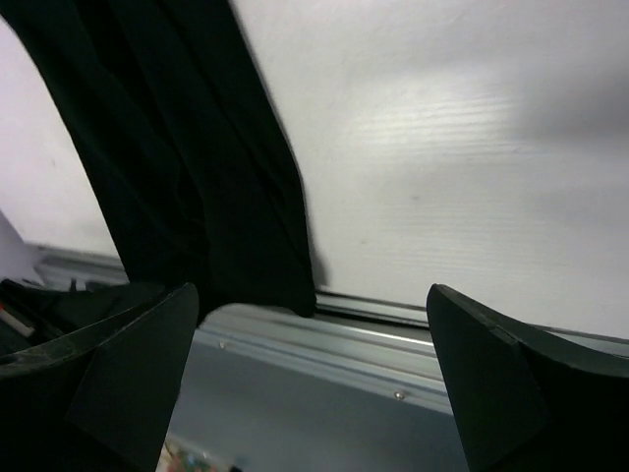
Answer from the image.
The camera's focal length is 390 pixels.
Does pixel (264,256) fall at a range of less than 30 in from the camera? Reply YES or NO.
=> YES
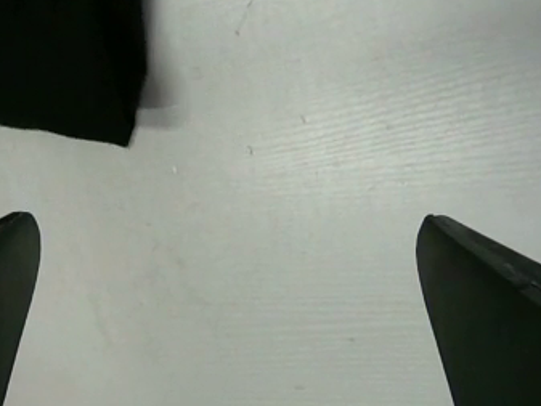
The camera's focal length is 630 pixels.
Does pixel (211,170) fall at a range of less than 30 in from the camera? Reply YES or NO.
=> YES
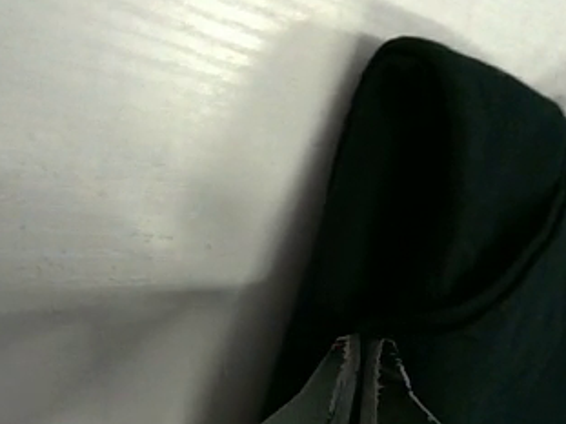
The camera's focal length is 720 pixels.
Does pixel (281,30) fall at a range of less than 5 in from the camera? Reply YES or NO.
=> NO
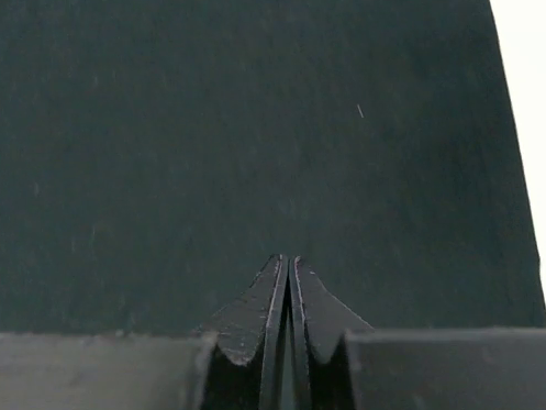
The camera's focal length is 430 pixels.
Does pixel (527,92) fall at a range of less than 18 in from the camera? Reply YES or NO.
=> YES
